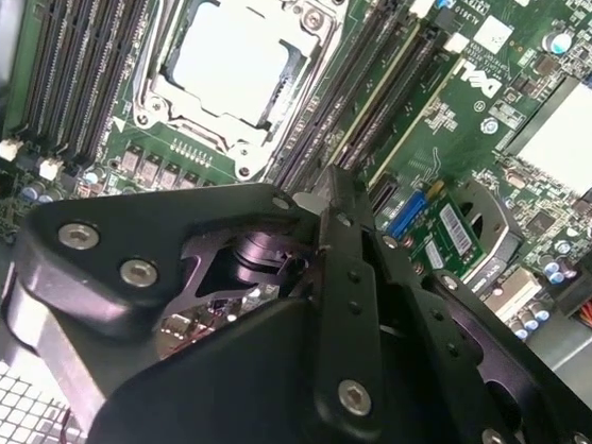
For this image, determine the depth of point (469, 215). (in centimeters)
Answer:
around 17.9 cm
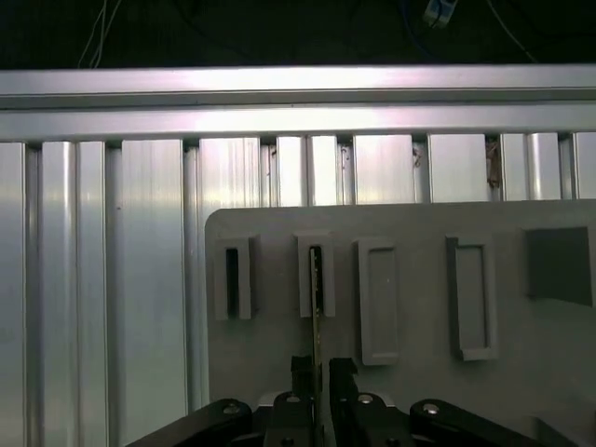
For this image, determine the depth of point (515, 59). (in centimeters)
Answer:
around 106.5 cm
